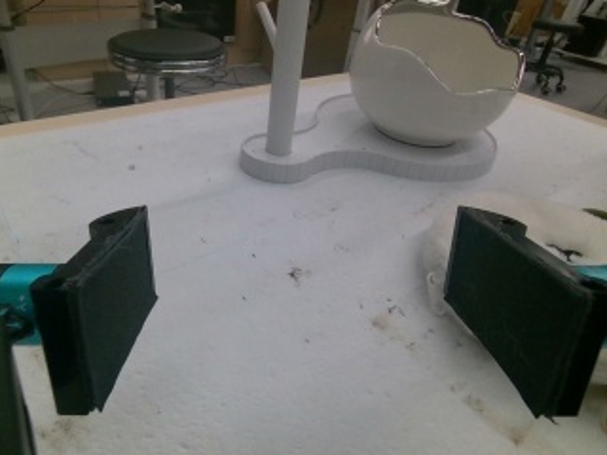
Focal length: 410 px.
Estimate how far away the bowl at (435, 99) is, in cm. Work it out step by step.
Real size ≈ 12.6 cm
Edge pixels: (361, 37), (500, 114)
Size in pixels = √((500 - 361)² + (114 - 37)²) = 159 px
Distance = focal length × real size / size in pixels = 410 × 12.6 / 159 = 32.5 cm
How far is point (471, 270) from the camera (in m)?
0.095
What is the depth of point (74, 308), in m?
0.068
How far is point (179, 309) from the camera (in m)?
0.199
